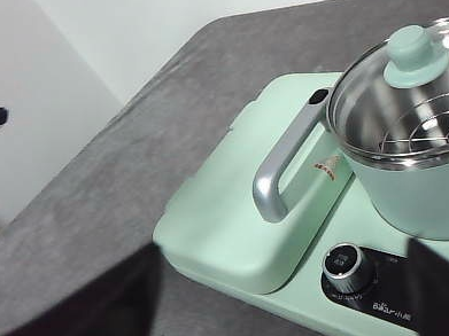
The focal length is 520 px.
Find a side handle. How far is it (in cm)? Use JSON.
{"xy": [266, 197], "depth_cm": 42.6}
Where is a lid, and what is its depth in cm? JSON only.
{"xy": [443, 88], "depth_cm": 37.3}
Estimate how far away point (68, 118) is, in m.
1.582
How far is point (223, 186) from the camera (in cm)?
50.8
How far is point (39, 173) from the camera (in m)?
1.564
